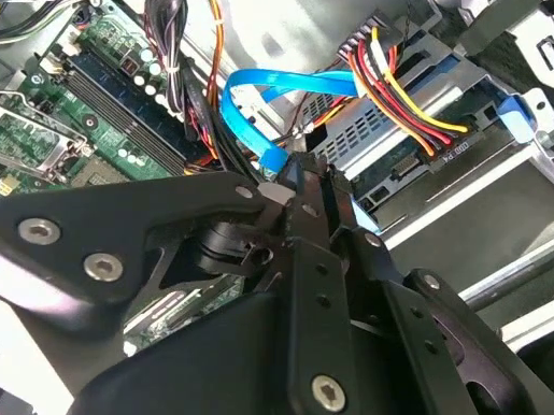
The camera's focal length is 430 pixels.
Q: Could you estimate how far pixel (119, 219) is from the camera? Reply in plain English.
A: 81 millimeters or so.
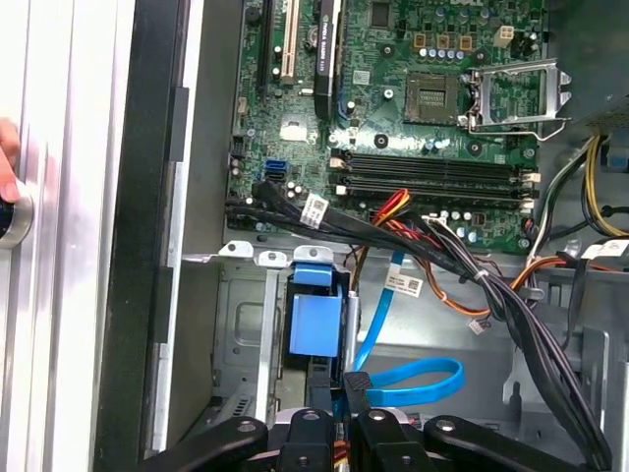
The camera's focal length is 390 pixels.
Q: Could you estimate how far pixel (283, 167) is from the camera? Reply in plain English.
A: 311 millimeters or so.
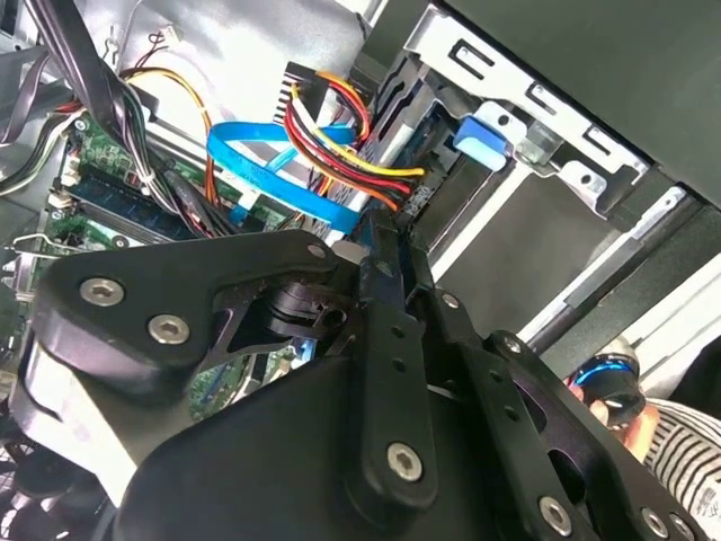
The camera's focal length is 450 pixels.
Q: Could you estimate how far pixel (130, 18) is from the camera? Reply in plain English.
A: 254 millimeters or so.
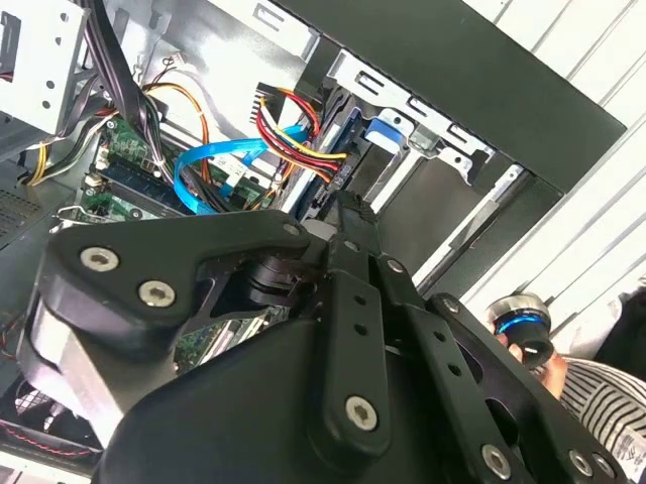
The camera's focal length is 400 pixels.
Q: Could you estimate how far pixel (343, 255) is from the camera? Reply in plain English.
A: 118 millimeters or so.
